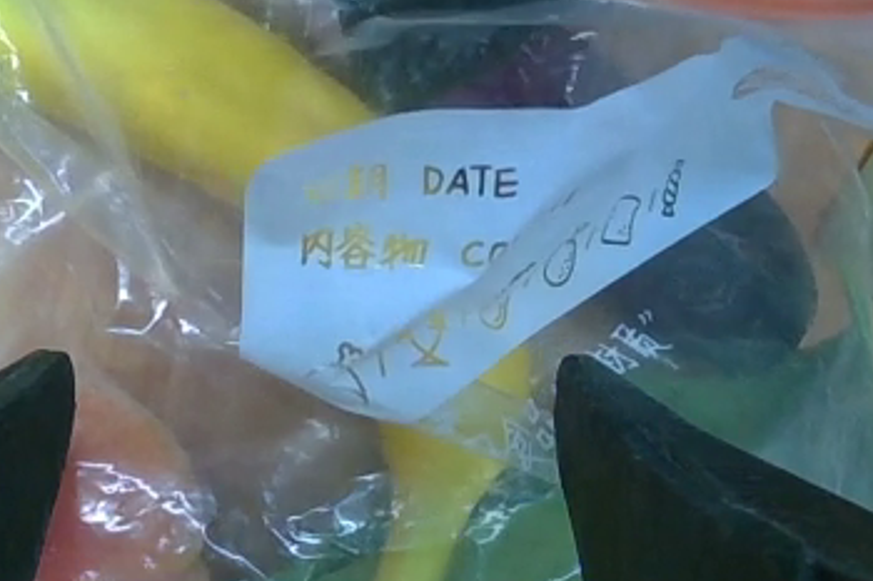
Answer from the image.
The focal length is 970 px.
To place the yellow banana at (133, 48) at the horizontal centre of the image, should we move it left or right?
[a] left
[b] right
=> [b] right
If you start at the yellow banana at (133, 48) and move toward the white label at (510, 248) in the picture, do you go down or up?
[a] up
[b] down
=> [b] down
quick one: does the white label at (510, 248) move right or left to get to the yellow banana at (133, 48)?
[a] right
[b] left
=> [b] left
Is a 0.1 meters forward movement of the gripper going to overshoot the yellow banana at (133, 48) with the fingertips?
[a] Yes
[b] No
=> [a] Yes
